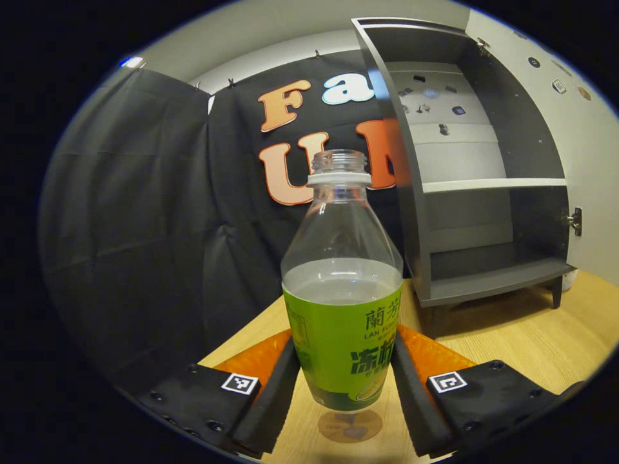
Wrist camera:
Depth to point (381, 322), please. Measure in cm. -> 8.3
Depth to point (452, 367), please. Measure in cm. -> 6.0
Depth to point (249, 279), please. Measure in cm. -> 87.4
